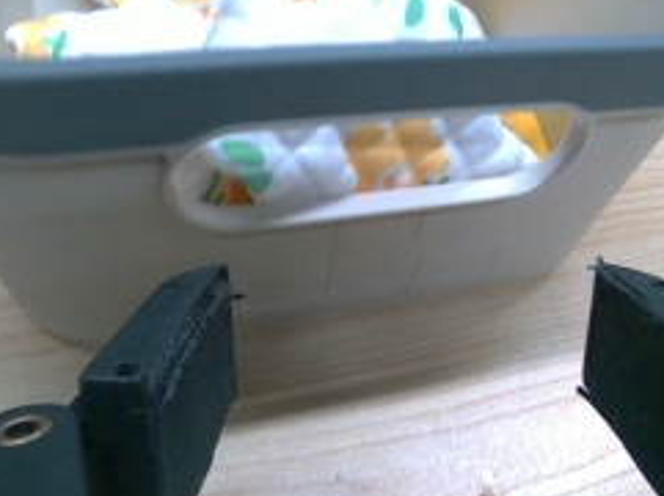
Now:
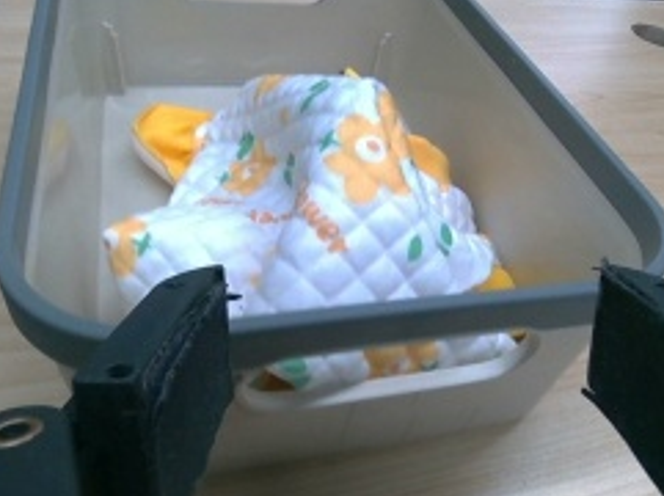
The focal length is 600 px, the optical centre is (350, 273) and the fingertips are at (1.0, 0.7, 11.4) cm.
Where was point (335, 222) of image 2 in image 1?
out of view
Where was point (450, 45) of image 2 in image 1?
out of view
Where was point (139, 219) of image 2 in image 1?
[53, 17]
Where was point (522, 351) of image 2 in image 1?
[559, 155]
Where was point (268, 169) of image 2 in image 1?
out of view
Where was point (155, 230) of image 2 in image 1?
[73, 27]
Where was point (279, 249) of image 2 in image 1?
[225, 8]
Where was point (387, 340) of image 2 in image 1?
[370, 110]
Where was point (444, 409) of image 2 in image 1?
[457, 247]
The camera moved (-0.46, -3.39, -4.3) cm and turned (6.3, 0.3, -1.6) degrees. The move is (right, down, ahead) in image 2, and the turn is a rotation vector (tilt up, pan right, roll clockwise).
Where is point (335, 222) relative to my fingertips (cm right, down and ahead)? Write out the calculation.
In image 1: out of view, so can't triangulate
Depth by eye ≈ 16.5 cm
Right of the camera = (x - centre x) × depth / focal length = (335 - 350) × 16.5 / 600 = -0.4 cm
Down from the camera = (y - centre y) × depth / focal length = (222 - 273) × 16.5 / 600 = -1.4 cm
From the fingertips = (right, down, depth) - fingertips = (-0.4, -1.4, 16.5) - (1.0, 0.7, 11.4) = (-1.4, -2.1, 5.1) cm
Would the fingertips close on that exact spot? no
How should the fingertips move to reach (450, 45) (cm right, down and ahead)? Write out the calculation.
In image 1: out of view, so can't triangulate
Depth by eye ≈ 31.0 cm
Right of the camera = (x - centre x) × depth / focal length = (450 - 350) × 31.0 / 600 = 5.2 cm
Down from the camera = (y - centre y) × depth / focal length = (45 - 273) × 31.0 / 600 = -11.8 cm
From the fingertips = (right, down, depth) - fingertips = (5.2, -11.8, 31.0) - (1.0, 0.7, 11.4) = (4.2, -12.5, 19.6) cm
Would the fingertips close on that exact spot? no
